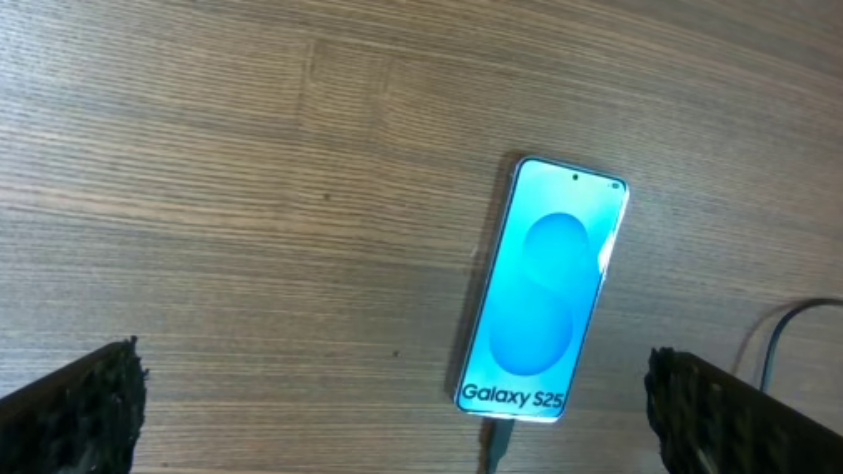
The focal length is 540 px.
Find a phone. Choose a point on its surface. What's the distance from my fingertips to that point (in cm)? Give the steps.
Where the fingertips would meet: at (400, 377), depth ≈ 9.5 cm
Phone: at (566, 202), depth ≈ 29.4 cm
Forward = object depth - fingertip depth = 29.4 - 9.5 = 19.9 cm
Right of the fingertips ≈ 8.8 cm
Down from the fingertips ≈ -2.4 cm
Total distance = sqrt(forward^2 + right^2 + down^2) = sqrt(19.9^2 + 8.8^2 + (-2.4)^2) = 21.9 cm
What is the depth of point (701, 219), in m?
0.332
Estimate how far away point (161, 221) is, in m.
0.250
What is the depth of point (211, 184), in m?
0.253
